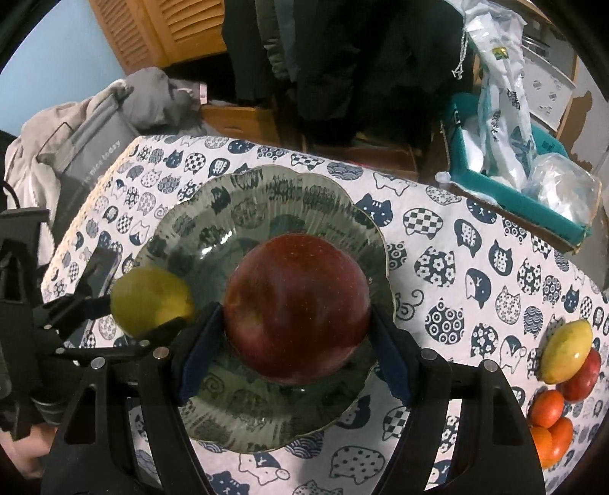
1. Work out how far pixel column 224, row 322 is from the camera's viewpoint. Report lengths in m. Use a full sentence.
The distance from the camera to pixel column 224, row 322 is 0.103 m.
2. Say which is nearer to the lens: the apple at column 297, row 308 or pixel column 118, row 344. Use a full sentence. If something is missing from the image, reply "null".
Between the apple at column 297, row 308 and pixel column 118, row 344, the one that comes first in depth is the apple at column 297, row 308.
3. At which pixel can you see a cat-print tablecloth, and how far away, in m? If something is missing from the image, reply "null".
column 475, row 266, 0.170 m
